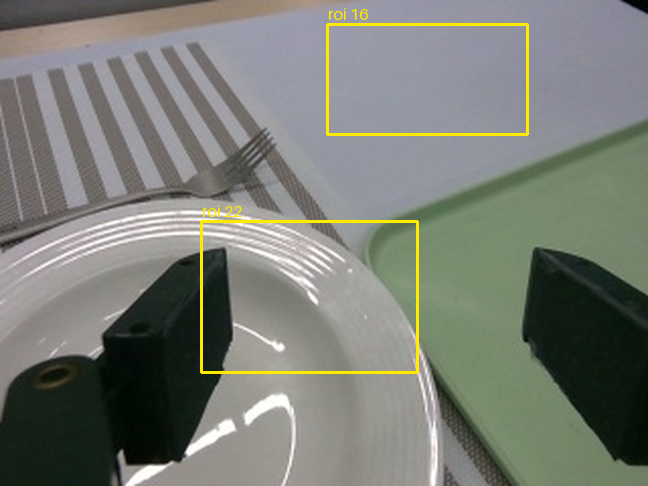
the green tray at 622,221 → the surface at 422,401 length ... 212 mm
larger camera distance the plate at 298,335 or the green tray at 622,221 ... the green tray
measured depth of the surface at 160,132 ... 320 mm
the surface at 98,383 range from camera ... 62 mm
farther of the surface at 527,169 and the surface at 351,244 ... the surface at 527,169
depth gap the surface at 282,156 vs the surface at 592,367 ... 236 mm
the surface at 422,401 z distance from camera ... 173 mm
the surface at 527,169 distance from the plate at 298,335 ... 206 mm
